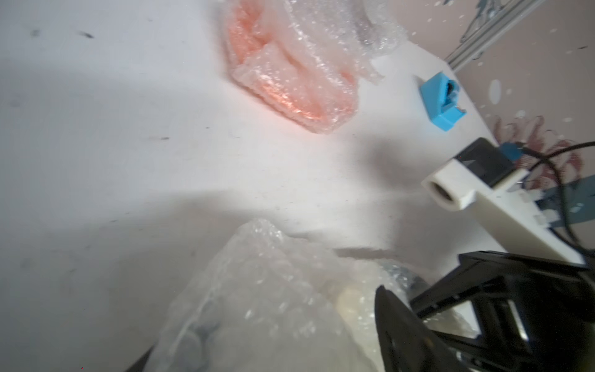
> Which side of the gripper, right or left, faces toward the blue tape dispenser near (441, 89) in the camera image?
Right
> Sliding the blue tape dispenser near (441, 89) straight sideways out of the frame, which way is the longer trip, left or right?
Left
